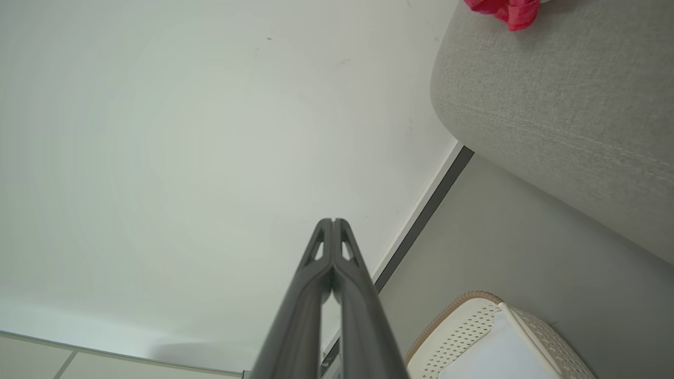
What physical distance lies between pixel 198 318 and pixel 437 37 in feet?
3.710

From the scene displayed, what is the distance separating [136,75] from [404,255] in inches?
34.18

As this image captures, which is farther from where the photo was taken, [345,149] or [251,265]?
[251,265]

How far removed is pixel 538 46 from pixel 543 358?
1.103 ft

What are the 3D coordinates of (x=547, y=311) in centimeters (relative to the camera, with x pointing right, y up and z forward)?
(37.4, -18.1, 43.9)

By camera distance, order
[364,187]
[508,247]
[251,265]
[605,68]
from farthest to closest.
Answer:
[251,265] → [364,187] → [508,247] → [605,68]

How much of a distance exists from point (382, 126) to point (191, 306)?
0.870 meters

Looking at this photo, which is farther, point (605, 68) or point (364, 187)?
point (364, 187)

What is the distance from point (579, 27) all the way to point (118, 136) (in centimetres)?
81.2

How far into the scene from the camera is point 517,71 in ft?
0.722

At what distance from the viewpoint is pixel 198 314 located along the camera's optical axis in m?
0.917

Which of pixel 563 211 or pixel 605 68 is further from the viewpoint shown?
pixel 563 211

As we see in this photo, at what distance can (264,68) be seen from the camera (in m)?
0.561

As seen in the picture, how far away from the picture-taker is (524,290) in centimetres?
48.6

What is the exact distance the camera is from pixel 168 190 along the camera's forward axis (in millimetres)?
677

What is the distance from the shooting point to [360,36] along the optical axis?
548mm

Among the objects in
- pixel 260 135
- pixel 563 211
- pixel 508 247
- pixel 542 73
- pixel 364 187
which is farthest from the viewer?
pixel 364 187

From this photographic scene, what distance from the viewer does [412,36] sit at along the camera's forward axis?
0.558 m

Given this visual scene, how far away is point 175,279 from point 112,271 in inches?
7.39

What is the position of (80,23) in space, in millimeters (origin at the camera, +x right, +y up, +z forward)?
(-515, 374, 475)

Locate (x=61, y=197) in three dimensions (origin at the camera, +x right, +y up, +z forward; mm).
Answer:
(-733, 32, 648)

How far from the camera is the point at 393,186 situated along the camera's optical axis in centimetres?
74.3

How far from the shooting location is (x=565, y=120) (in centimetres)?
18.4
